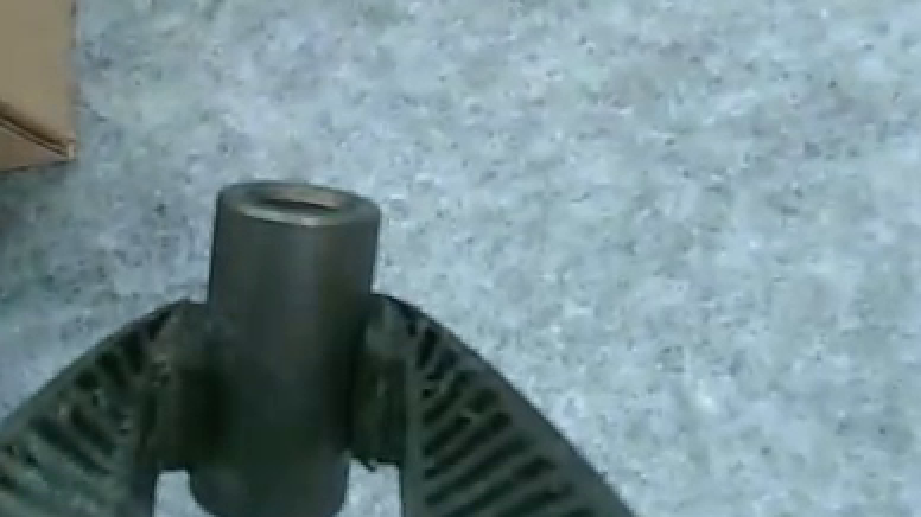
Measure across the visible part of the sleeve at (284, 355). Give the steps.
Physical size ~ 1.5 cm
Edge pixels: (221, 347), (355, 365)
Size in the image = sqrt((355 - 221)**2 + (365 - 347)**2) = 135 px
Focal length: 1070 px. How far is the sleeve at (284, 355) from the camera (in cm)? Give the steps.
Distance = focal length * physical size / size in the image = 1070 * 1.5 / 135 = 11.9 cm
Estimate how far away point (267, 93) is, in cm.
18.9
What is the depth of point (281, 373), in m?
0.115
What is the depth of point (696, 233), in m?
0.168
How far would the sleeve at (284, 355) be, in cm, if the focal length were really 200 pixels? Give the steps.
Distance = focal length * physical size / size in the image = 200 * 1.5 / 135 = 2.2 cm
